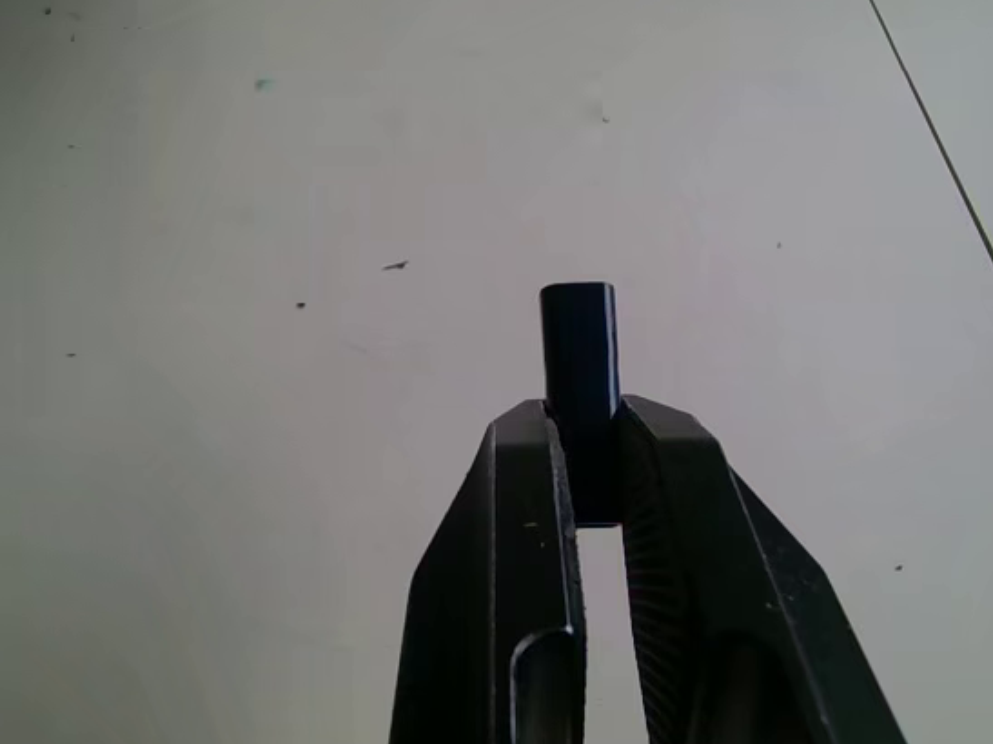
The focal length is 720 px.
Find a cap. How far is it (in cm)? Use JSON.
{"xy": [580, 367], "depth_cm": 9.5}
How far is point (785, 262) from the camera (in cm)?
21.3
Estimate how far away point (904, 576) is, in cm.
18.0
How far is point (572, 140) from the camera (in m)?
0.214
